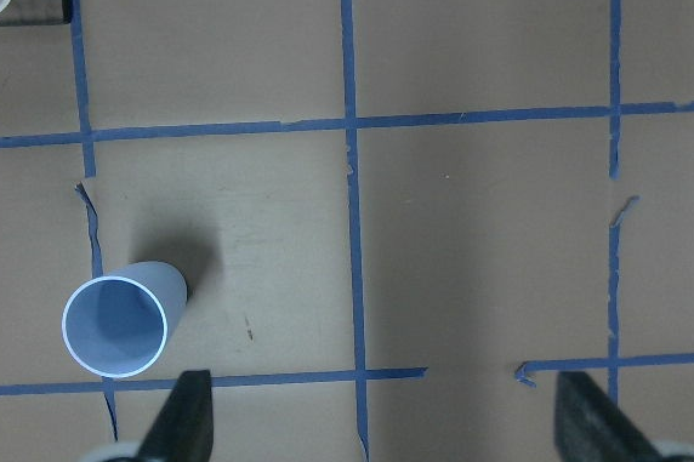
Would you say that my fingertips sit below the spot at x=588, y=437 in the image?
No.
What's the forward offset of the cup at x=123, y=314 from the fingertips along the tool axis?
Close to 34 centimeters.
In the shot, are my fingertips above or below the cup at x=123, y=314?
The fingertips appear below the cup at x=123, y=314 in the shot.
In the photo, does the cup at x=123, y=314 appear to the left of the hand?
Yes.
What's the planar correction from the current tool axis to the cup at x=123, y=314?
Go 21 centimeters to the left and 10 centimeters down.
